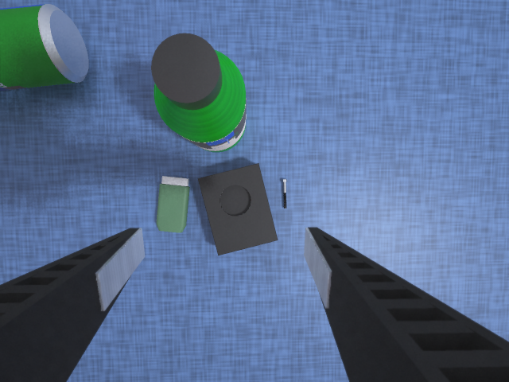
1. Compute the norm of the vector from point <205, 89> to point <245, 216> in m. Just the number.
0.122
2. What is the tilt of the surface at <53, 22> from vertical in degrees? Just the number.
1
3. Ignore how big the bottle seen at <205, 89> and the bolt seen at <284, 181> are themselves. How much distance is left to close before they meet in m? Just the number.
0.051
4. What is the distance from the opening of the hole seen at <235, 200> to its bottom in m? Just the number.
0.004
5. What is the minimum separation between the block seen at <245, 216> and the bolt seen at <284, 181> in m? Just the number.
0.013
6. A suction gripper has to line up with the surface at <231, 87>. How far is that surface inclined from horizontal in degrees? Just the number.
61
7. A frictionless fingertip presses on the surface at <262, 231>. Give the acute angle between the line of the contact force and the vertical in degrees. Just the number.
0
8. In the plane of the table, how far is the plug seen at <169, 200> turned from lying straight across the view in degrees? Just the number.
84
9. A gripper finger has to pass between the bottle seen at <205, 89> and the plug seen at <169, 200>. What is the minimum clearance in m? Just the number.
0.029
